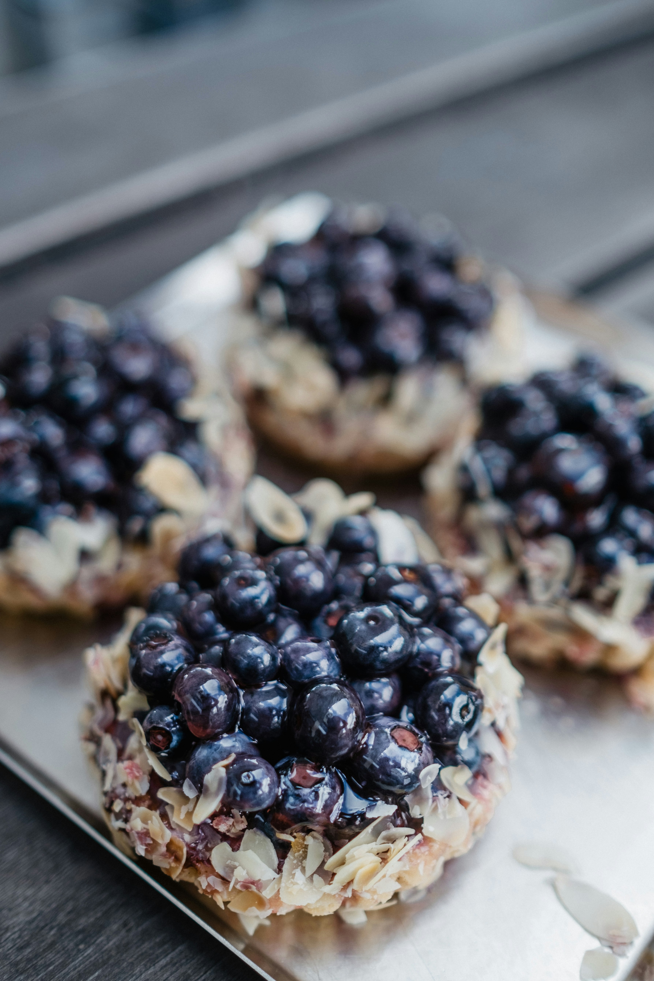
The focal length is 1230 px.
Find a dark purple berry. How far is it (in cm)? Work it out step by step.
Position in the image: (207, 700)
Edge pixels: (191, 666), (222, 733)
Size in pixels = √((222 - 191)² + (733 - 666)²) = 74 px
Real size ≈ 1.3 cm
Depth = focal length · real size / size in pixels = 1230 · 1.3 / 74 = 21.6 cm
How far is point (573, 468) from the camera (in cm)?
26.8
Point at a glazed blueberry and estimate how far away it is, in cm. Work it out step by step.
Position in the image: (390, 756)
Edge pixels: (352, 774), (427, 740)
Size in pixels = √((427 - 352)² + (774 - 740)²) = 82 px
Real size ≈ 1.4 cm
Depth = focal length · real size / size in pixels = 1230 · 1.4 / 82 = 21.0 cm
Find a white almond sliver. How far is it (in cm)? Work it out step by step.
Position in the image: (596, 911)
Edge pixels: (554, 880), (634, 939)
Size in pixels = √((634 - 554)² + (939 - 880)²) = 99 px
Real size ≈ 1.9 cm
Depth = focal length · real size / size in pixels = 1230 · 1.9 / 99 = 23.6 cm
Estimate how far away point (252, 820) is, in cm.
21.9
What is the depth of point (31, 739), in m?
0.267
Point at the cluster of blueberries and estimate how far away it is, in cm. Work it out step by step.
Position in the image: (309, 674)
Edge pixels: (129, 668), (479, 692)
Size in pixels = √((479 - 129)² + (692 - 668)²) = 351 px
Real size ≈ 6.4 cm
Depth = focal length · real size / size in pixels = 1230 · 6.4 / 351 = 22.4 cm
